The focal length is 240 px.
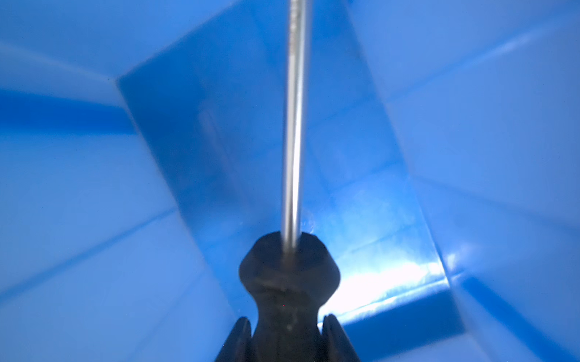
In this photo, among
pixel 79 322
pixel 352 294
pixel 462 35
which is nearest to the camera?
pixel 462 35

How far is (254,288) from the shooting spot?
0.246 ft

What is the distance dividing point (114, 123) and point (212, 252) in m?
0.082

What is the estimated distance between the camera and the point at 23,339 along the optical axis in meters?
0.069

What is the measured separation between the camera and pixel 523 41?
0.163ft

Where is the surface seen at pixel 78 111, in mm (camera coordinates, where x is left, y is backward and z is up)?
(89, -104, 27)

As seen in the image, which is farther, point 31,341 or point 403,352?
point 403,352

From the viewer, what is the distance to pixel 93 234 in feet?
0.314

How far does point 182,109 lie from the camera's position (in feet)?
0.422

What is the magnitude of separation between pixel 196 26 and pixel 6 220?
10.0 cm

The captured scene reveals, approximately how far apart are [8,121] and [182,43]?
72mm

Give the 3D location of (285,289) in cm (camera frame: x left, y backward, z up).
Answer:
(0.1, -7.1, -3.0)

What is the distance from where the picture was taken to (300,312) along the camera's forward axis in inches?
2.77

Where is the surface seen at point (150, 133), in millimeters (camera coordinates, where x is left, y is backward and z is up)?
(76, -134, 24)

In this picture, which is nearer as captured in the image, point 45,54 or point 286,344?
point 286,344

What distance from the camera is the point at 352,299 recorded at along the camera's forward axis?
14.6cm

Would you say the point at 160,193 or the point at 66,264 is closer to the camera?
the point at 66,264

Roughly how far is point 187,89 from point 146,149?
3.9cm

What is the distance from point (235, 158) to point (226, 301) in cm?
8.7

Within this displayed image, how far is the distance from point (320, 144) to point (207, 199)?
0.069m

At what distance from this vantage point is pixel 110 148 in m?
0.114

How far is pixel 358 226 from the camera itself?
13.4 centimetres

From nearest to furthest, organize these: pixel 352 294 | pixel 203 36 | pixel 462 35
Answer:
pixel 462 35, pixel 203 36, pixel 352 294
